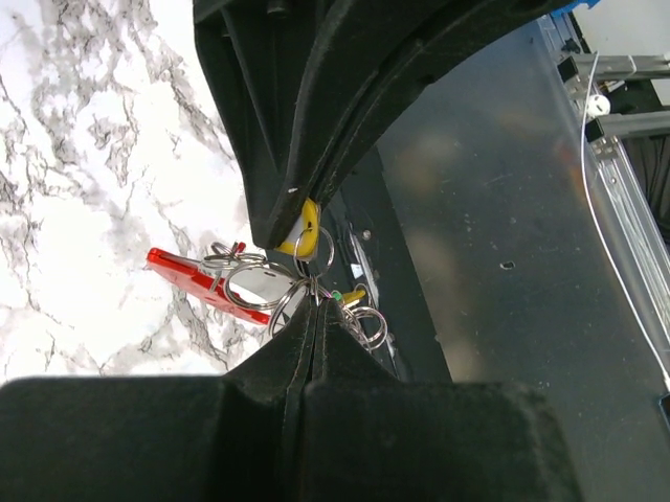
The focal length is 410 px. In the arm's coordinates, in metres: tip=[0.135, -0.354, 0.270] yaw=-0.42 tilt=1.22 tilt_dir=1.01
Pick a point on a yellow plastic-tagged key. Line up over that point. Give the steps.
Yellow plastic-tagged key: at (306, 227)
Spot straight below the gripper: (238, 358)
Offset right in the picture ~ -0.011 m, after correcting for the viewing angle (in raw pixels, the point is right of the landing spot)
Offset up in the picture ~ 0.024 m
Picture right, in the arm's axes = (cos(yaw), sin(yaw)) = (cos(-0.42), sin(-0.42)) = (0.913, -0.408)
Picture up, in the arm's axes = (-sin(yaw), cos(yaw)) = (0.408, 0.913)
Move = offset right * picture right + offset up * picture up = -0.011 * (0.913, -0.408) + 0.024 * (0.408, 0.913) = (0.000, 0.026) m
New position = tip + move = (0.135, -0.354) + (0.000, 0.026) = (0.135, -0.328) m
Distance to move = sqrt(0.000**2 + 0.026**2) = 0.026 m
Already lined up (within 0.02 m)? 0.026 >= 0.02, so no
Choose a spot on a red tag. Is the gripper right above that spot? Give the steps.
Red tag: at (180, 271)
Spot straight below the gripper: (238, 358)
Offset right in the picture ~ -0.050 m
Offset up in the picture ~ 0.017 m
Picture right, in the arm's axes = (cos(yaw), sin(yaw)) = (cos(-0.42), sin(-0.42)) = (0.913, -0.408)
Picture up, in the arm's axes = (-sin(yaw), cos(yaw)) = (0.408, 0.913)
Move = offset right * picture right + offset up * picture up = -0.050 * (0.913, -0.408) + 0.017 * (0.408, 0.913) = (-0.039, 0.036) m
New position = tip + move = (0.135, -0.354) + (-0.039, 0.036) = (0.096, -0.318) m
Distance to move = sqrt((-0.039)**2 + 0.036**2) = 0.053 m
Lined up (within 0.02 m)? 0.053 >= 0.02, so no
